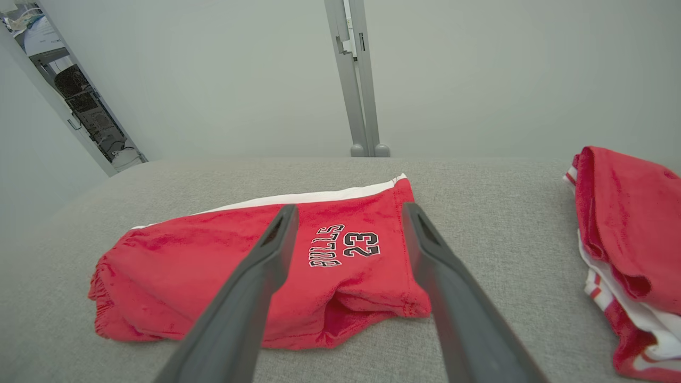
For this image, determine the depth of point 385,165. I need it in meters. Number only.
0.39
From the viewpoint of this shot, is point 184,156 under 0.6 metres away? True or false?
false
Work out how far point 368,204 is from the camera's viewpoint. I need it in meters. Number only.
0.27
What's the distance to point 595,102 from the camera position, in meters? Number only.
0.48
Tell me the distance between the camera and point 199,122. I need it in meters. Number only.
0.89
